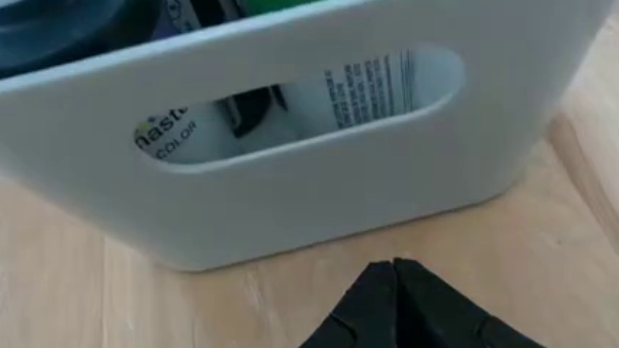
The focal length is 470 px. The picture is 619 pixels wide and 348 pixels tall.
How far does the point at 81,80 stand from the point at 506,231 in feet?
0.37

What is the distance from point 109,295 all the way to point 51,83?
0.09 meters

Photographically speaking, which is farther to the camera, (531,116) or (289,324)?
(289,324)

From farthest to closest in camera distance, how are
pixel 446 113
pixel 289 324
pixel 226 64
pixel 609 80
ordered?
pixel 609 80 > pixel 289 324 > pixel 446 113 > pixel 226 64

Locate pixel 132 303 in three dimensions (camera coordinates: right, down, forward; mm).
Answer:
(-52, 39, 141)

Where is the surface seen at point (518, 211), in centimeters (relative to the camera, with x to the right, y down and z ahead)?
(6.1, 1.1, 13.3)

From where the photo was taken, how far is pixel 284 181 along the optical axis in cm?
10.6

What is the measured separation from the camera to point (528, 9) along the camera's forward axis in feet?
0.25

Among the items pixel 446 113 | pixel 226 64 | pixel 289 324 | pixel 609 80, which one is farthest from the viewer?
pixel 609 80

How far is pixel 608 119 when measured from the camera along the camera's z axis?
14.4cm

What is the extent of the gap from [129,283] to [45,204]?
0.167 ft

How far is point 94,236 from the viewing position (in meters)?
0.16

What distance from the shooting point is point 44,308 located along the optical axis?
0.15 meters

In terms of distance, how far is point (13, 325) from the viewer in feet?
0.48

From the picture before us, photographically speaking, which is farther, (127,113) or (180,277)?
(180,277)

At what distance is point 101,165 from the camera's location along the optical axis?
90 millimetres

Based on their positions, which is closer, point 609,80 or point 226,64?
point 226,64

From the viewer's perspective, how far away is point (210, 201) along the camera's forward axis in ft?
0.35

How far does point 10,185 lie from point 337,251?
126 mm

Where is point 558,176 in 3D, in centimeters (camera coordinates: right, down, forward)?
(7.6, 0.1, 13.6)

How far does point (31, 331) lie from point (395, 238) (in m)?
0.11

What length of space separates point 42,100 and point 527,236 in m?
0.12

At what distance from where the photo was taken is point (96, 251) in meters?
0.15
